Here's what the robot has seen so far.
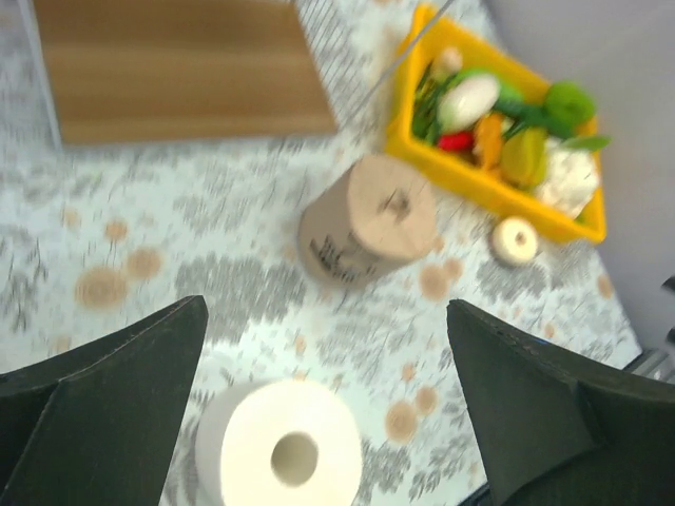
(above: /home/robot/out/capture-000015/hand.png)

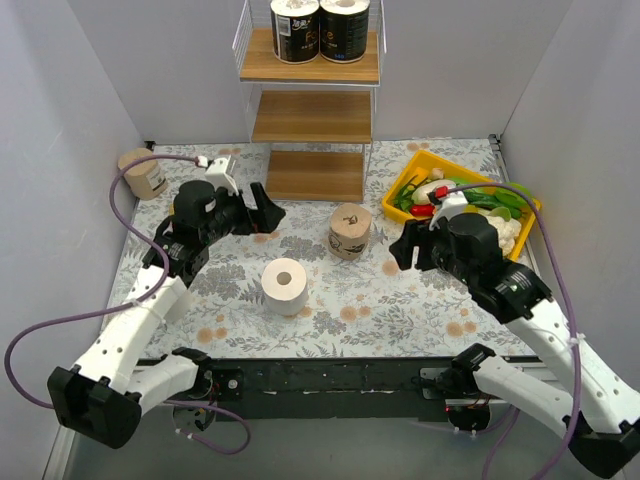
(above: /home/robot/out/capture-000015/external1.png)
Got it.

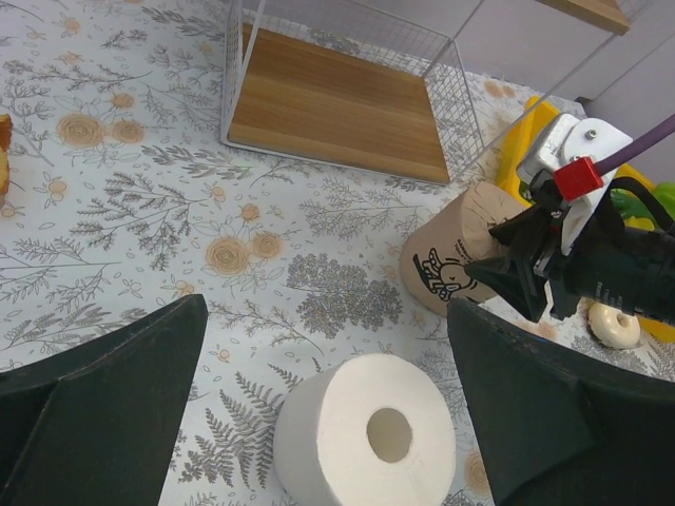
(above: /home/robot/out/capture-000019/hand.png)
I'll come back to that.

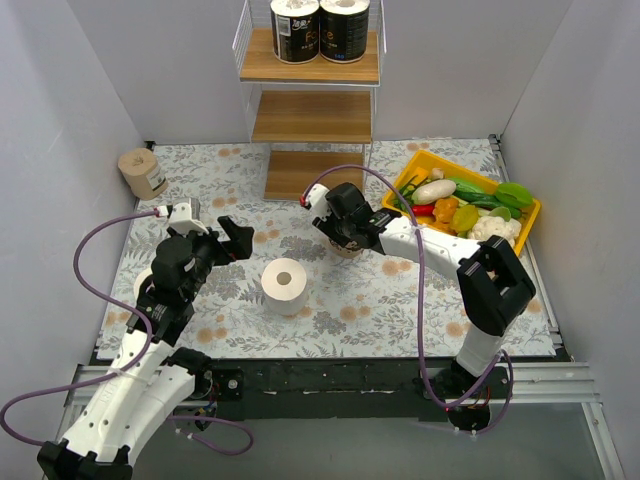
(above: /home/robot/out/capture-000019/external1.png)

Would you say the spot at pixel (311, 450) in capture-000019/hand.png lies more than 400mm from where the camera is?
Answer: no
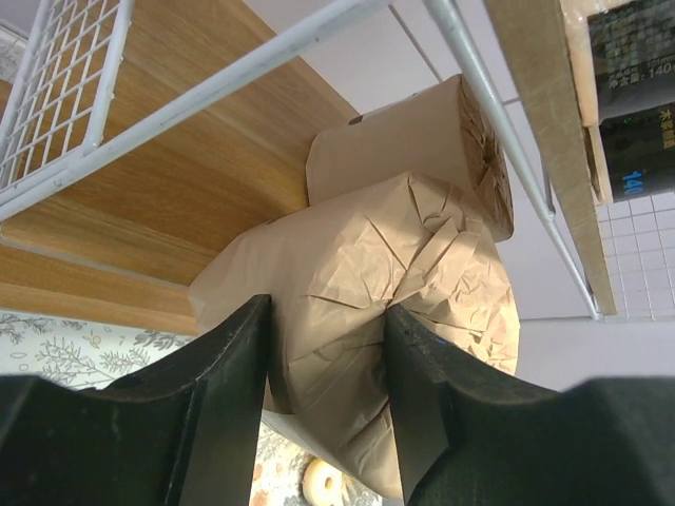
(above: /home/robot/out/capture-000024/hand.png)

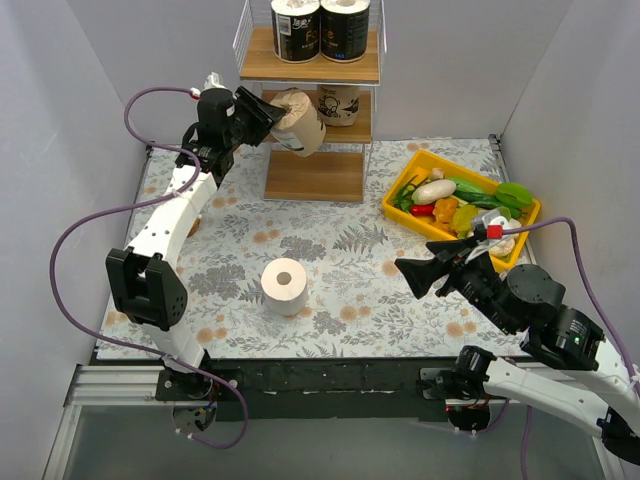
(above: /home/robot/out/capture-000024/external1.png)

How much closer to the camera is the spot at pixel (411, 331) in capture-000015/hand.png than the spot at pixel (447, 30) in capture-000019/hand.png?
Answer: 157mm
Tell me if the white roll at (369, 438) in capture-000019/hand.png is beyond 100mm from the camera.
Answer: yes
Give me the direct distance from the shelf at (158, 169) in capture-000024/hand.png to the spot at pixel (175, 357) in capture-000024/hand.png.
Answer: 130mm
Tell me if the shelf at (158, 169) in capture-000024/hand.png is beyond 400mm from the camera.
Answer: no
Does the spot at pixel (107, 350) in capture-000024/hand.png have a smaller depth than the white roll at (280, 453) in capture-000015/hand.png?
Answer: no
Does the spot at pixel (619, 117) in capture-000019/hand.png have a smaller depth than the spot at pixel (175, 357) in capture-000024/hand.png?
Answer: no
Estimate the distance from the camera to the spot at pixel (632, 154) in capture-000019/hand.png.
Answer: 206mm
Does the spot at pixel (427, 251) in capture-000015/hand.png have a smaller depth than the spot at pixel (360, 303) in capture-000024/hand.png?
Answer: no
